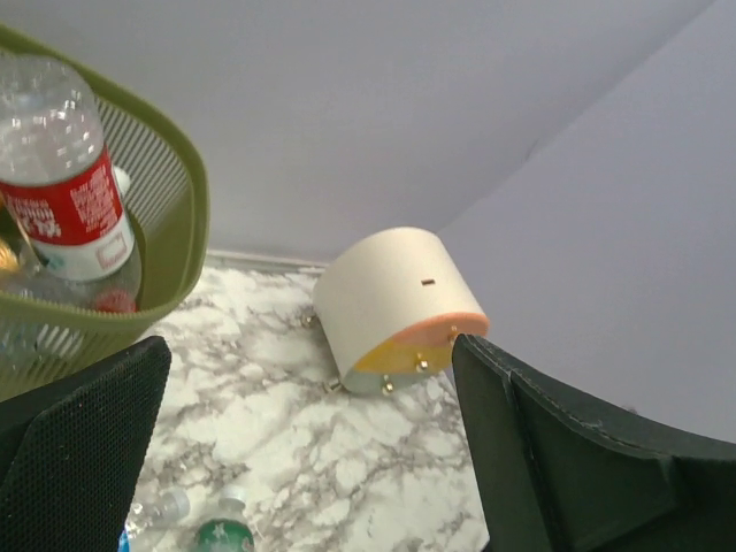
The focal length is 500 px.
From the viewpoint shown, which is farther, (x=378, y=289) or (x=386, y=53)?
(x=378, y=289)

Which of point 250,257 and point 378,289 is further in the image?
point 250,257

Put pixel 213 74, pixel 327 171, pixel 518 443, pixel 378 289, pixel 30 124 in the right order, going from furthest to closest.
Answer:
pixel 327 171, pixel 378 289, pixel 213 74, pixel 30 124, pixel 518 443

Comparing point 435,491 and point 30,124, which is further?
point 435,491

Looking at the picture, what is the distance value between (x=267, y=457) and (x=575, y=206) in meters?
0.728

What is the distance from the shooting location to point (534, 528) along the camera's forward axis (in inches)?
3.71

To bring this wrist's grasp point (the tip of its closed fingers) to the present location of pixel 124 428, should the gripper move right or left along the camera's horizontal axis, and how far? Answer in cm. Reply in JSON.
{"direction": "left", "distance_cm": 4.1}

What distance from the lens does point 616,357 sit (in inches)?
36.29

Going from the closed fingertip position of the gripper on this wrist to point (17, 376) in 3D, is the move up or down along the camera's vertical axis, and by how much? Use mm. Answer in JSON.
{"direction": "down", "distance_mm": 48}

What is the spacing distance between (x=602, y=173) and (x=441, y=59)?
443mm

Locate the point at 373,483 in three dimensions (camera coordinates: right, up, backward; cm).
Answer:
(0.7, -31.6, -75.5)

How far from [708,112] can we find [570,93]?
0.215 metres

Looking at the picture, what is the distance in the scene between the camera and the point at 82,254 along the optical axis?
29.2cm

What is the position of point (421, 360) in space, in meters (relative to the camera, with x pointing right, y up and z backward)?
(0.082, -0.132, -0.782)

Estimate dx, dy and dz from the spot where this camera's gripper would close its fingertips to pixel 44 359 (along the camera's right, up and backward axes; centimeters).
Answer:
(-19.6, -3.5, -16.4)

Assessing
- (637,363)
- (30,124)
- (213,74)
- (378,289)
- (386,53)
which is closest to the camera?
(30,124)

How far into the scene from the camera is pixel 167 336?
0.659 metres

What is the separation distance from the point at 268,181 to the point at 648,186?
2.170 feet

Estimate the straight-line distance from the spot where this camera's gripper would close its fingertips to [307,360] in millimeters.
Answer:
688

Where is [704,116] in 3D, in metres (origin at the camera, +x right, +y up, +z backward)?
(0.553, 0.263, -0.859)

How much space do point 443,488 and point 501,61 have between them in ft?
2.267

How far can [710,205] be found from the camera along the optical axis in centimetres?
84.8

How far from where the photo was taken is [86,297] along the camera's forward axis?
1.050 ft

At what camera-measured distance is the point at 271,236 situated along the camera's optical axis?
87.4cm

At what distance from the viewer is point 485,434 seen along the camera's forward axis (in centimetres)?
12.1

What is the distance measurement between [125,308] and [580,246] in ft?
2.809

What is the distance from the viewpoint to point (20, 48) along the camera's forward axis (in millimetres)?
376
